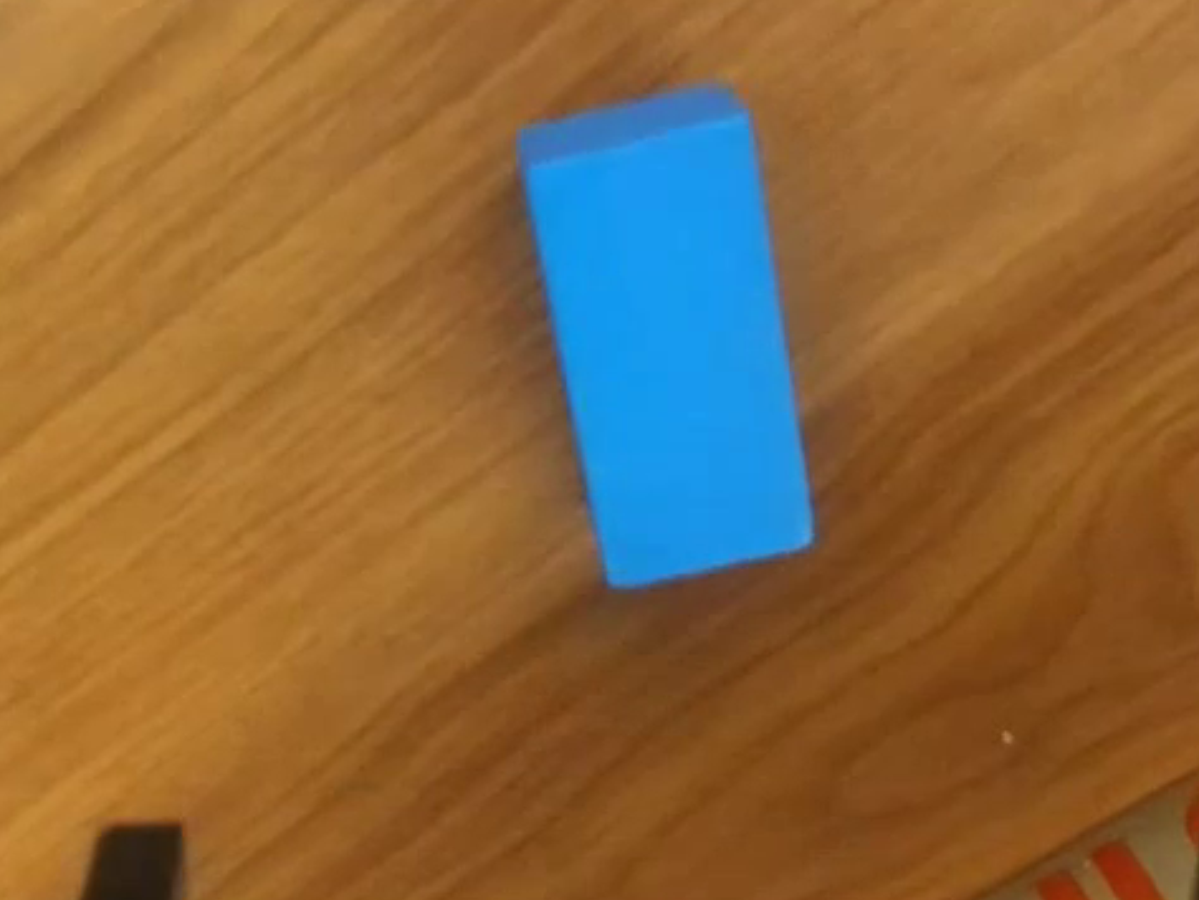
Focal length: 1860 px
A grasp on the blue block near (638, 173) requires a jaw opening of about 28 mm.
Measured end to end, the blue block near (638, 173) is approximately 62 mm.
